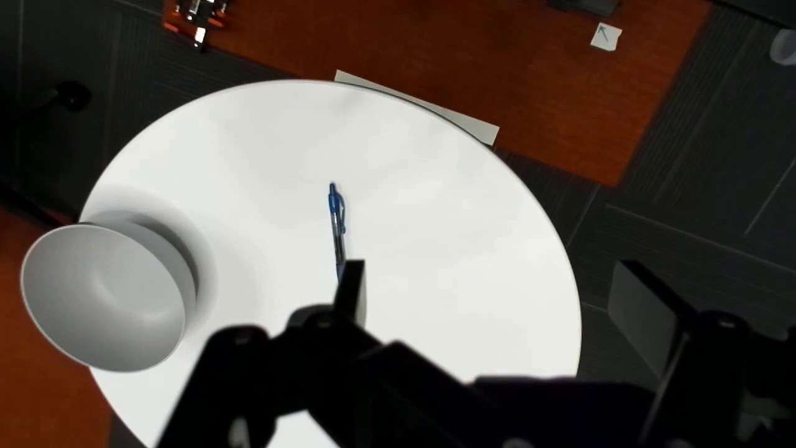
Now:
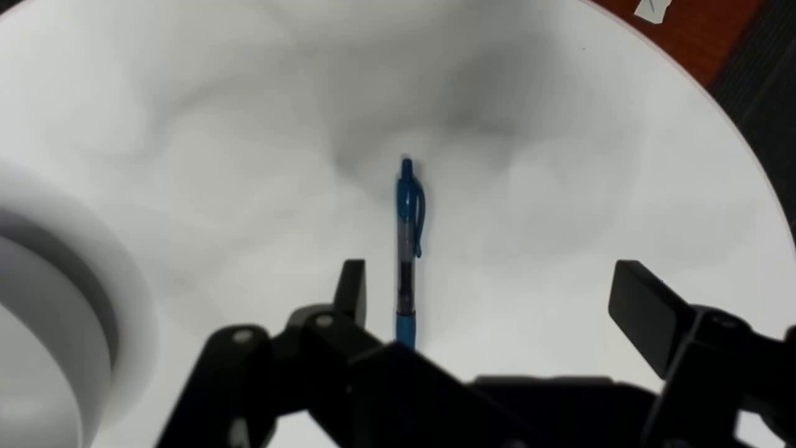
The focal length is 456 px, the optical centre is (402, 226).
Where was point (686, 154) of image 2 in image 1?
[477, 173]
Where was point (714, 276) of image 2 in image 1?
[511, 239]
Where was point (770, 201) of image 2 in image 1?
[531, 196]
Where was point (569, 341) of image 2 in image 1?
[437, 280]
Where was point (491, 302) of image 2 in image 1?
[388, 258]
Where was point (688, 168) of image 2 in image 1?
[479, 180]
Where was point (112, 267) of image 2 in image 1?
[193, 244]
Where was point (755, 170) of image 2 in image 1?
[517, 179]
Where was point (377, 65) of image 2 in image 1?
[311, 139]
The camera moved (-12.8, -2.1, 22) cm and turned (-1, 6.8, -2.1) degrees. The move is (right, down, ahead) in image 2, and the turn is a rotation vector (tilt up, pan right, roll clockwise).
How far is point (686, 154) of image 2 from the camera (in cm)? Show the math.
Same point in image 1: (477, 173)
Lens distortion: small
Corrected for the turn = (477, 173) rotated by (1, -6.8, 2.1) degrees = (424, 167)
Parallax in x = 424 - 686 = -262 px
Pixels from centre = 424 - 402 = 22 px
Depth = (focal length × move right - pixels from centre × move ahead) / parallax = (456 × (-12.8) - 22 × 22) / (-262) = (-5836.8 - 484) / (-262) = -6320.8 / (-262) = 24.1 cm
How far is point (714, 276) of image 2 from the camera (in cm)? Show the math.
Same point in image 1: (511, 239)
Lens distortion: small
Corrected for the turn = (511, 239) rotated by (1, -6.8, 2.1) degrees = (455, 234)
Parallax in x = 455 - 714 = -259 px
Pixels from centre = 455 - 402 = 53 px
Depth = (focal length × move right - pixels from centre × move ahead) / parallax = (456 × (-12.8) - 53 × 22) / (-259) = (-5836.8 - 1166) / (-259) = -7002.8 / (-259) = 27.0 cm
